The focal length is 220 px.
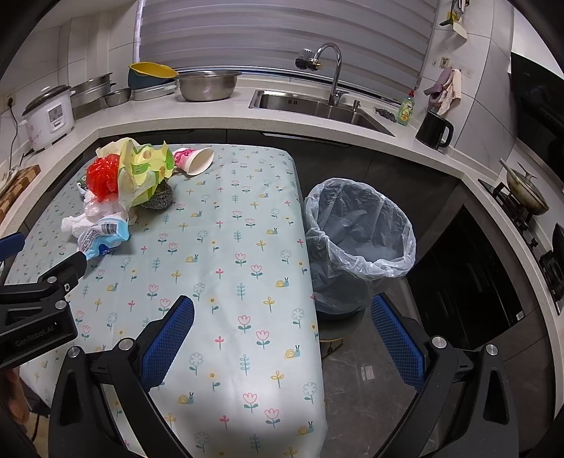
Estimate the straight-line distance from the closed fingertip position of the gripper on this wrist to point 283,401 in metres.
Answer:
0.157

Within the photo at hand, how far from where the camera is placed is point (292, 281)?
30.3 cm

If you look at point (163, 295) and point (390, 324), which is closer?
point (390, 324)

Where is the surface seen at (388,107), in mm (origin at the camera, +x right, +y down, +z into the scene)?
(637, -782, 1036)

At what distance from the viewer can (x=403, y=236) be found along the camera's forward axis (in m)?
0.437

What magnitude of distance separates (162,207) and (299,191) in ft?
0.957

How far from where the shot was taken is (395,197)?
2.760ft

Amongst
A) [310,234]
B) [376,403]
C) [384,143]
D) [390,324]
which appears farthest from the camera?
[376,403]

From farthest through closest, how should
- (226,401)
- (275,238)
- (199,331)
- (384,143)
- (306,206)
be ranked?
1. (384,143)
2. (306,206)
3. (275,238)
4. (199,331)
5. (226,401)

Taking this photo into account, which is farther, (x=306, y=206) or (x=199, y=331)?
(x=306, y=206)

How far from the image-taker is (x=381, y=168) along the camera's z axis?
73.5 centimetres

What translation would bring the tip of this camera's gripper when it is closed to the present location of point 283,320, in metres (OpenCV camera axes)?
(-0.001, 0.068, 0.131)

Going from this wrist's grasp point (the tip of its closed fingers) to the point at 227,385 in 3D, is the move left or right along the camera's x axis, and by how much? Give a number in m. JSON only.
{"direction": "left", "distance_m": 0.062}

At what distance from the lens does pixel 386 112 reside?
965 millimetres

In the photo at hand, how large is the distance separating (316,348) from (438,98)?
125.3cm

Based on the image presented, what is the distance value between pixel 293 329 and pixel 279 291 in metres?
0.058

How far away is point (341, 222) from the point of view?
578 millimetres

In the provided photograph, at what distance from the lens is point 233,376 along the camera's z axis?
204mm

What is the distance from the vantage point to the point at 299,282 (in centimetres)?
30.3

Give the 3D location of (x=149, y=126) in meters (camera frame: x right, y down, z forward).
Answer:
(-0.429, -0.356, 0.541)

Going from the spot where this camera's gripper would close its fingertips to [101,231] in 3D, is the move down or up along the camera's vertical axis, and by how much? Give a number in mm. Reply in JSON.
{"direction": "up", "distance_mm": 45}

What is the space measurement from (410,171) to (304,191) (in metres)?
0.440

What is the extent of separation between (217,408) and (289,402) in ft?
0.264

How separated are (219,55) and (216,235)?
43.14 inches

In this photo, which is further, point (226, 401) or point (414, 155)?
point (414, 155)

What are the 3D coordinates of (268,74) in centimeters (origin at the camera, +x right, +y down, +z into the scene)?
(-8.0, -87.2, 92.9)

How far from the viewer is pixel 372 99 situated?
1.026 m
